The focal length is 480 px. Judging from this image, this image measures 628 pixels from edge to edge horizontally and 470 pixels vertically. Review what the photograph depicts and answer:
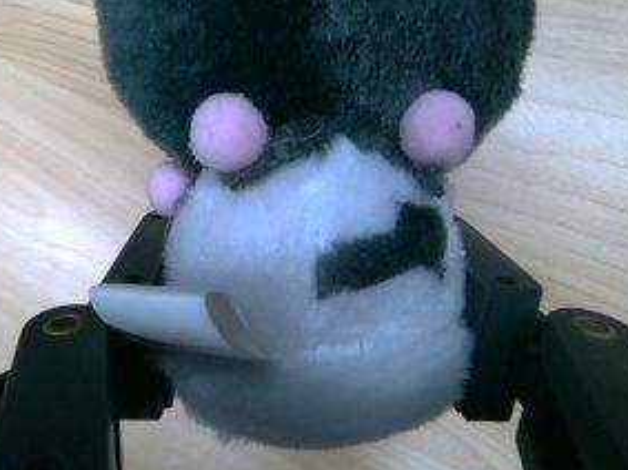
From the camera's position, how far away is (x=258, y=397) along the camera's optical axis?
6.6 centimetres

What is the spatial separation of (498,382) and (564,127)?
0.121 meters

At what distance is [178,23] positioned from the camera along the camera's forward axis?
61 mm

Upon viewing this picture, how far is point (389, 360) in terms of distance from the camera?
67 millimetres

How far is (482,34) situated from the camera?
6.4 cm

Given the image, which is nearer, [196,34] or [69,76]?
[196,34]

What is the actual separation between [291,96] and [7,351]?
7.00 inches

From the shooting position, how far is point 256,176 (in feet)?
0.211

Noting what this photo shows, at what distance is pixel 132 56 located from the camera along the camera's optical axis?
0.065 meters

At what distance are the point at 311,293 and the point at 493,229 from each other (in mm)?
126

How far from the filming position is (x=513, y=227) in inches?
6.77

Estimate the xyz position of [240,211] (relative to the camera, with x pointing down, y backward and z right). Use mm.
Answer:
(-3, -65, -10)

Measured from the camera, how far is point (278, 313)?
0.063m

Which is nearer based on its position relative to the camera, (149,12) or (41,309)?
(149,12)

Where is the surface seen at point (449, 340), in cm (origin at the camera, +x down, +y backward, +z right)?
(1.5, -7.4, 2.0)

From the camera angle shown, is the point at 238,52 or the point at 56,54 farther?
the point at 56,54

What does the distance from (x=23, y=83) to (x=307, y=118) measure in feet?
0.551
